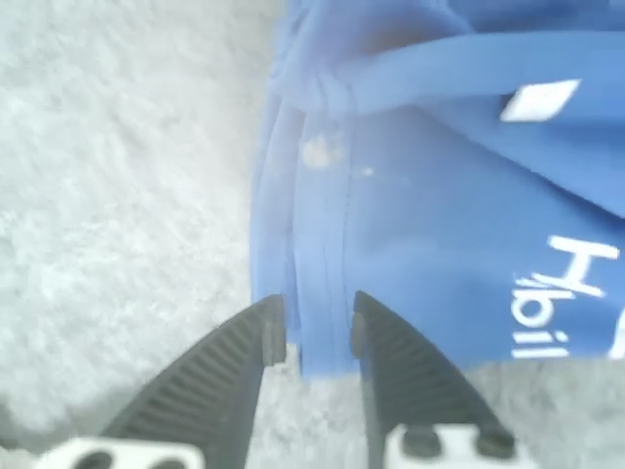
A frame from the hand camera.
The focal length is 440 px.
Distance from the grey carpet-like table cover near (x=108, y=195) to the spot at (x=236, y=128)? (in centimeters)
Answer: 4.7cm
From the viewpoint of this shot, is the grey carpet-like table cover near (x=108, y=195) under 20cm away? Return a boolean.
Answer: true
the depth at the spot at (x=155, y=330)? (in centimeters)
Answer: 16.3cm
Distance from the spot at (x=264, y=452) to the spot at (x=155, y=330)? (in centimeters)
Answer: 7.4cm
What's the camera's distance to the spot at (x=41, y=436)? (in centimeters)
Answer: 18.2cm
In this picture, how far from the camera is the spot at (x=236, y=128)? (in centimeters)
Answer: 13.3cm
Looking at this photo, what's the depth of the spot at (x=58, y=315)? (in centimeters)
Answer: 15.9cm
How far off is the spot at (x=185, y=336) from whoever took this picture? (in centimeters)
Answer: 16.4cm
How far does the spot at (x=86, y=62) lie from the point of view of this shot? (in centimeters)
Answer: 12.5cm
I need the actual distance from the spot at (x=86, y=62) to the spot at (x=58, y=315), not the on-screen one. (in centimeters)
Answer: 8.9cm
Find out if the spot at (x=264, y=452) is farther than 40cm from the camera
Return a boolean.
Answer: false
